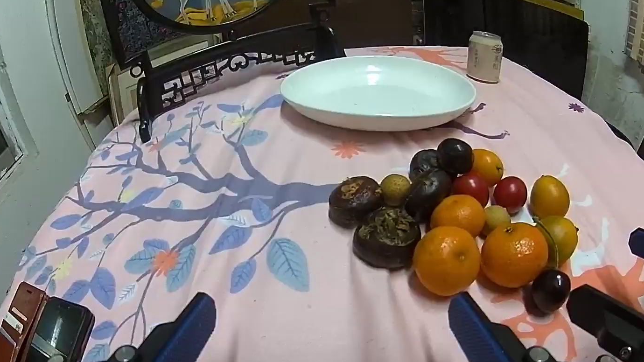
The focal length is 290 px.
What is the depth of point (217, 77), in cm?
44.2
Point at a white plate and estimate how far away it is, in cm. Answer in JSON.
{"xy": [363, 91], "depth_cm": 37.8}
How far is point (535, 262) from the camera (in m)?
0.136
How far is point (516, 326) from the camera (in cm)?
13.6
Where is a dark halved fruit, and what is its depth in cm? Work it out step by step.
Position in the image: (386, 239)
Edge pixels: (374, 266), (398, 208)
Span in pixels = √((398 − 374)² + (266 − 208)²) = 63 px
Physical span ≈ 4.0 cm
Distance from the camera = focal length × physical span ÷ span in pixels = 290 × 4.0 ÷ 63 = 18.4 cm
